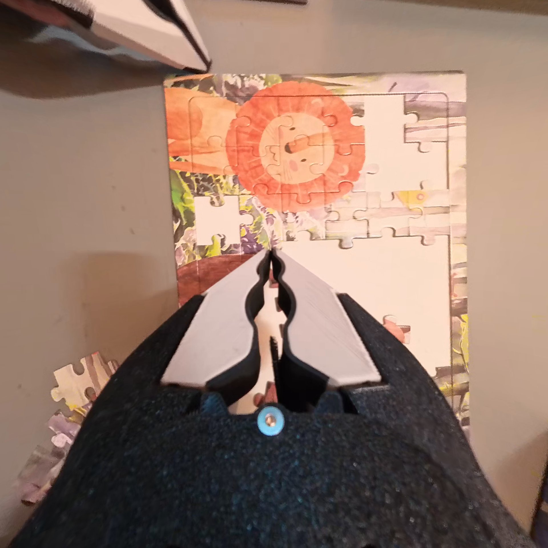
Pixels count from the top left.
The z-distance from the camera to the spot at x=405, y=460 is 1.8 inches.
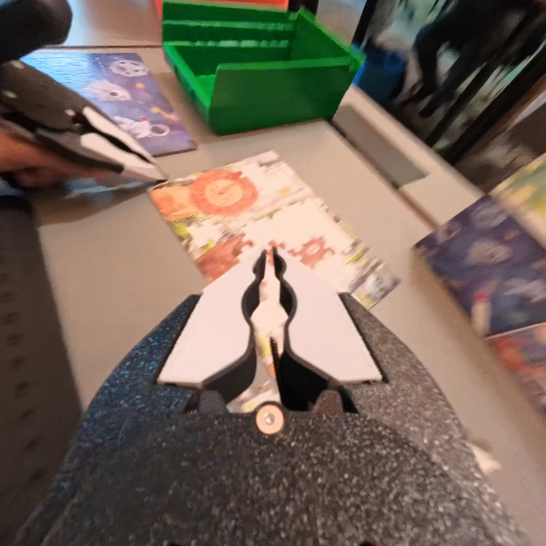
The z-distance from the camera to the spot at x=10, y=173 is 9.8 inches.
